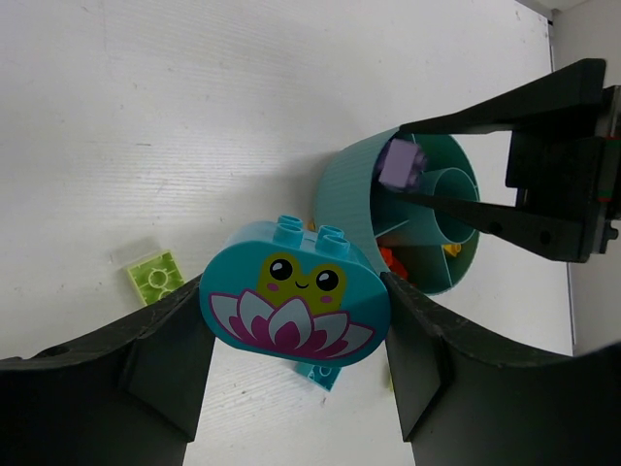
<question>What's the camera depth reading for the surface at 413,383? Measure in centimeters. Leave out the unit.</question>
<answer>9.8</answer>
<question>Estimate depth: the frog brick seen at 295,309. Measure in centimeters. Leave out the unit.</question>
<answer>12.1</answer>
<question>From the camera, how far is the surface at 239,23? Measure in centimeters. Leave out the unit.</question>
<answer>33.1</answer>
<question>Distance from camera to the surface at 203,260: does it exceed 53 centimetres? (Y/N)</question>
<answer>N</answer>
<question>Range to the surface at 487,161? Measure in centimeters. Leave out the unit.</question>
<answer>54.6</answer>
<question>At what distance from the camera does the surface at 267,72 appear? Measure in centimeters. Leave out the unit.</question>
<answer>34.6</answer>
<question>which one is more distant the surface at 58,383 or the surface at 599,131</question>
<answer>surface at 599,131</answer>
